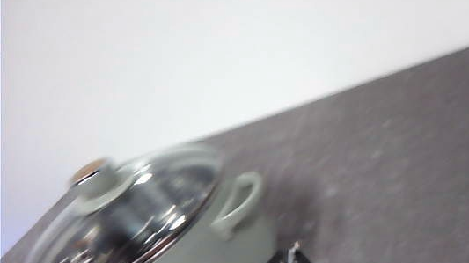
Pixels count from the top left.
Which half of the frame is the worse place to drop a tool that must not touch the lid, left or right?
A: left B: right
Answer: A
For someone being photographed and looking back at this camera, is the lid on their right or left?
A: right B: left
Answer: A
